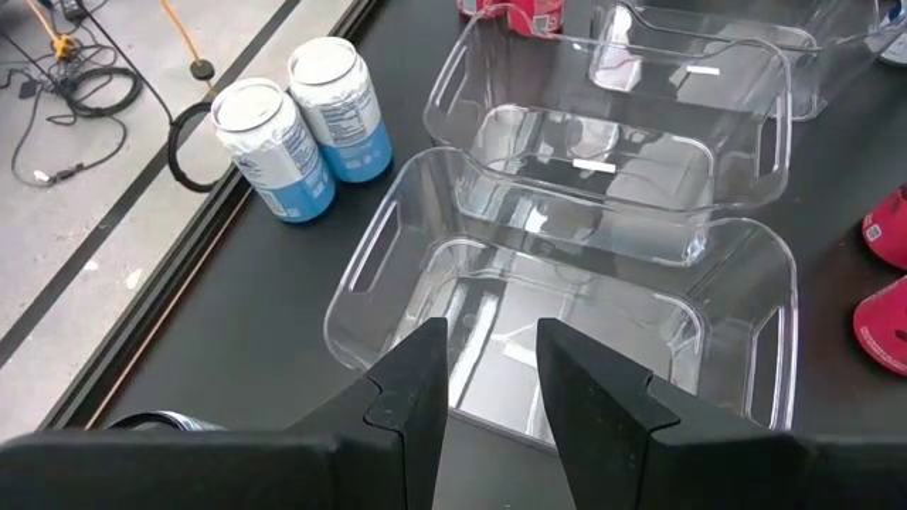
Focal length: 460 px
the light blue can near (332, 89) up/down offset (gripper frame) - 6 cm up
gripper advance to level with the red can near (883, 240) - 25 cm
the light blue can near (332, 89) lateral side - left
